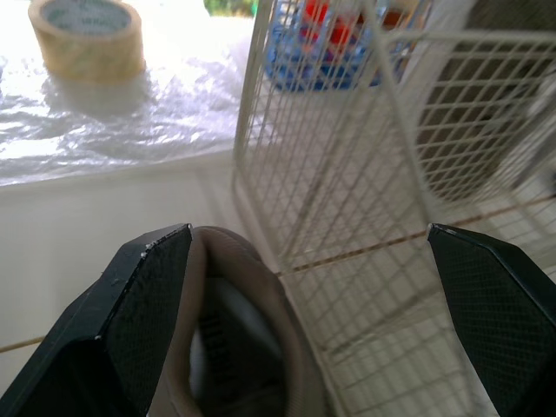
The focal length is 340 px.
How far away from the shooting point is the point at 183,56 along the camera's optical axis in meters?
0.335

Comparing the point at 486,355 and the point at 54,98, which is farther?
the point at 54,98

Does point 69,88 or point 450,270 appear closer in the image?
point 450,270

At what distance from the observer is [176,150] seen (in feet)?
0.862

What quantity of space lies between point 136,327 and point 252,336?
13.8 centimetres

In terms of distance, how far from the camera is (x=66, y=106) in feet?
0.856

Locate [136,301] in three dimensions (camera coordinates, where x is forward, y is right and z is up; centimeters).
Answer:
(6.4, -2.7, -1.8)

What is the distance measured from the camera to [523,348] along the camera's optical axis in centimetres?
6.2

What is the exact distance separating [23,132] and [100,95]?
6.6cm

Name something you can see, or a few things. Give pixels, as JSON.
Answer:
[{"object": "clear plastic sheet", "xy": [130, 114]}]

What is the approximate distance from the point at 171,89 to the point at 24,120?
4.47 inches

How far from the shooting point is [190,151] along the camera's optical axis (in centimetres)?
26.6

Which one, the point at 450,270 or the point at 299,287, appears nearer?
the point at 450,270

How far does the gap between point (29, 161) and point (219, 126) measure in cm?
13.6

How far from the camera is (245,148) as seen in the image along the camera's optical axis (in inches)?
10.82

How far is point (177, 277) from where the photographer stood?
0.088 m

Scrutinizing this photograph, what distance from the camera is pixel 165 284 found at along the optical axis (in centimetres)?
7.9

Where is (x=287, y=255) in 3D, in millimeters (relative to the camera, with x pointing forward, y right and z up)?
(234, 5, -33)
